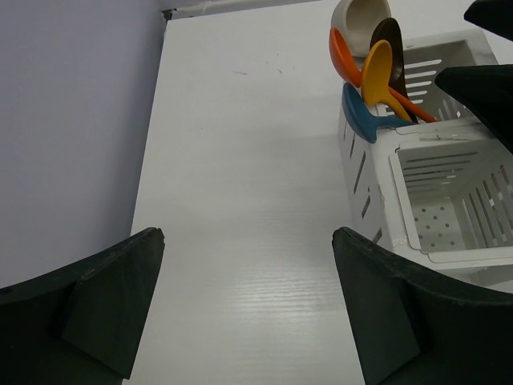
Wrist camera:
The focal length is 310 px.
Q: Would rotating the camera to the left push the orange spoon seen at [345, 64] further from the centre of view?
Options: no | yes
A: yes
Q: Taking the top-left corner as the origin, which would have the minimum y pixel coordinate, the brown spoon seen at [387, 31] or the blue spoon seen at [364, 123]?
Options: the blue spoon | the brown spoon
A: the brown spoon
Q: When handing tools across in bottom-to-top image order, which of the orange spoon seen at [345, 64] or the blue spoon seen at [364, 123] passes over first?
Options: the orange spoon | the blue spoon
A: the blue spoon
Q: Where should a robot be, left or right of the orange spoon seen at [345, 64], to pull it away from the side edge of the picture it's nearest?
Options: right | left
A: left
